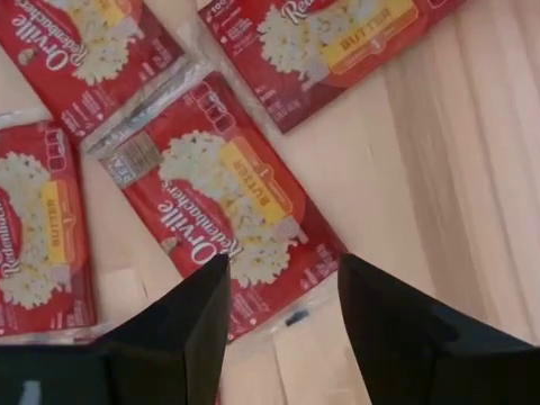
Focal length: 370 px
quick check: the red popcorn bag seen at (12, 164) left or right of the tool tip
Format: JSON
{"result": "left"}
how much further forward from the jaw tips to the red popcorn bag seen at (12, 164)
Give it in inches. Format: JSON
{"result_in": 6.7}
